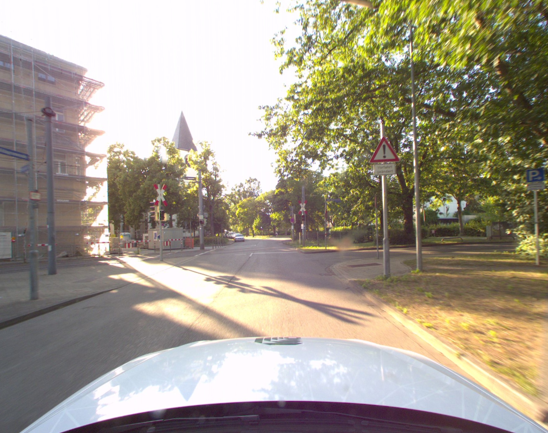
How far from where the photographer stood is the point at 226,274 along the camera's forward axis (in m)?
10.8

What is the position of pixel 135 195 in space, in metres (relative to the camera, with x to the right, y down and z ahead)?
(-21.34, -3.10, 43.93)

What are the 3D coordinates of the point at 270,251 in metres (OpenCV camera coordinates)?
(-0.26, 2.71, 21.69)

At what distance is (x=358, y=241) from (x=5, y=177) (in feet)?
93.6

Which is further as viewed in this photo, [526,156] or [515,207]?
[515,207]

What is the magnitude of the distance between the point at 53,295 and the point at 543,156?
15.0 metres

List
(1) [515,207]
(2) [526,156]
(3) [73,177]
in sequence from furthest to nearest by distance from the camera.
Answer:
(3) [73,177]
(1) [515,207]
(2) [526,156]

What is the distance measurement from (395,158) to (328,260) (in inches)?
290

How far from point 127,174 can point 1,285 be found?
4017 cm

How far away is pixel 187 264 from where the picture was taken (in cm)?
1476

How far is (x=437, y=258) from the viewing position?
11.8m

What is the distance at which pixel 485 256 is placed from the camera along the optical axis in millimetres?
11633

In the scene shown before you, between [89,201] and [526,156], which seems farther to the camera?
[89,201]

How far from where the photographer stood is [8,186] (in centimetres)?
2069

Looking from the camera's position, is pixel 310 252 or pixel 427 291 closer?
pixel 427 291

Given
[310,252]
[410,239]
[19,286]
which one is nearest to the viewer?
[19,286]

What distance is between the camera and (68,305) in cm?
663

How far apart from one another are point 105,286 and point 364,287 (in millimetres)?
7977

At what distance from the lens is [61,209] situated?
22853mm

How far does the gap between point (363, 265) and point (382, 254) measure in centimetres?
534

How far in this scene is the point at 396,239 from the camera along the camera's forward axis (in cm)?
1988

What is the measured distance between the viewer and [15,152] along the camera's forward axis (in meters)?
6.65

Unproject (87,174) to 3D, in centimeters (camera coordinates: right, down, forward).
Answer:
(-1511, -333, 2307)
